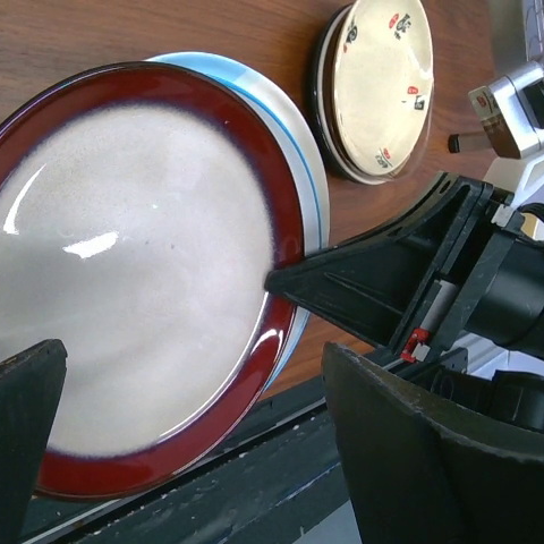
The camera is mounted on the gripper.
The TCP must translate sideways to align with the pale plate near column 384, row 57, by 15.7cm to the right.
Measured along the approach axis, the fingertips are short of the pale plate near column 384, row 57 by 31.6cm.
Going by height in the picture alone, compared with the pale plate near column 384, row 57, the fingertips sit lower.
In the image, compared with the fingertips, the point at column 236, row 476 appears lower.
